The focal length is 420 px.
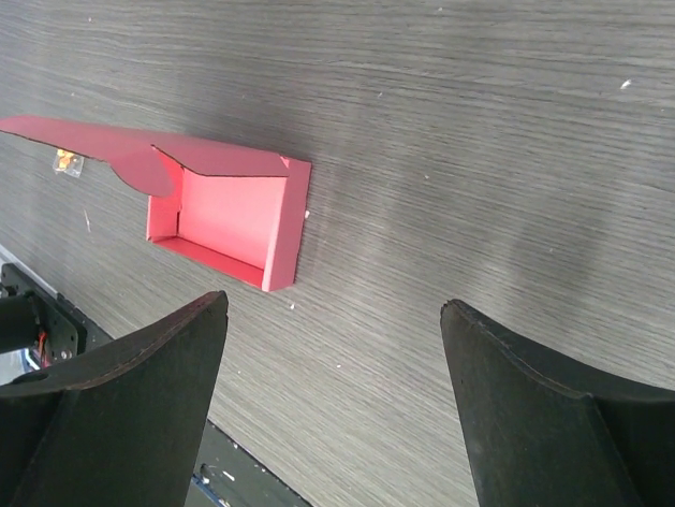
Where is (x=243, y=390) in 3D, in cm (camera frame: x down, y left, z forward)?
(10.2, 7.1, 31.4)

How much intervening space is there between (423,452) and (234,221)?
7.58 inches

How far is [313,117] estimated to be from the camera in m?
0.254

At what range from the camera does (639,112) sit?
0.543ft

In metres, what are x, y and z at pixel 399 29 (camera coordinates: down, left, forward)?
(-0.117, -0.033, 0.218)

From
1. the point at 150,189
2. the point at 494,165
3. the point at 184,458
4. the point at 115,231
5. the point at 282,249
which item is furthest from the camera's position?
the point at 115,231

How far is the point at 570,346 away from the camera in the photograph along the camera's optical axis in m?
0.187

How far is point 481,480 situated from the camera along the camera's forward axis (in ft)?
0.352

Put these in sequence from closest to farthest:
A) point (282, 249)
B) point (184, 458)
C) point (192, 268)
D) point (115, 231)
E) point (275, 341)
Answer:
point (184, 458) < point (282, 249) < point (275, 341) < point (192, 268) < point (115, 231)

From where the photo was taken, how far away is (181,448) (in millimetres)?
109

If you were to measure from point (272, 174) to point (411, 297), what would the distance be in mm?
100

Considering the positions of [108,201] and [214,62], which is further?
[108,201]

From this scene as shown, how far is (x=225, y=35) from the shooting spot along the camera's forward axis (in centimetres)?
28.9

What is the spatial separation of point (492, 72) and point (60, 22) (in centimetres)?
43.3

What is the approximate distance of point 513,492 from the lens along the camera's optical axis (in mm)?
89

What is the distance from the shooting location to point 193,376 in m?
0.117

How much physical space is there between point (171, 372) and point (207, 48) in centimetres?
27.0

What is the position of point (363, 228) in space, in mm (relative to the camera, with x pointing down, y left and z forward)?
(-15, -15, 242)

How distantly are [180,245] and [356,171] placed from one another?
0.159 m

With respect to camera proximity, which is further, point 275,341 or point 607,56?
point 275,341

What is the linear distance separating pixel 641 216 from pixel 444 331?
0.324 ft

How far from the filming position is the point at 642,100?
16.4cm

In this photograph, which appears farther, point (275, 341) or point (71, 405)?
point (275, 341)
